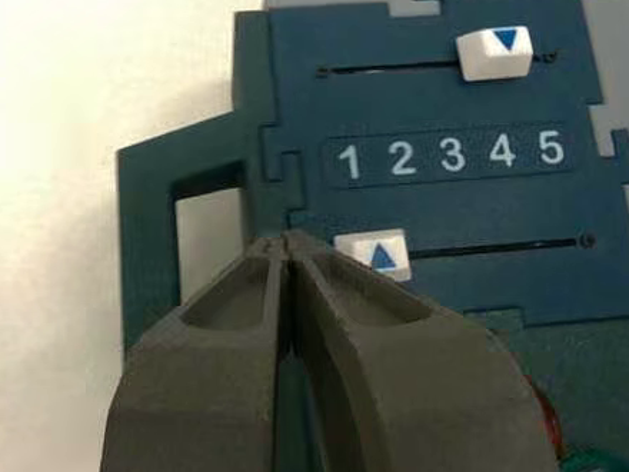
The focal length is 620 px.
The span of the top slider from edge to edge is 1.9 cm.
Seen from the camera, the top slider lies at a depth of 17.2 cm.
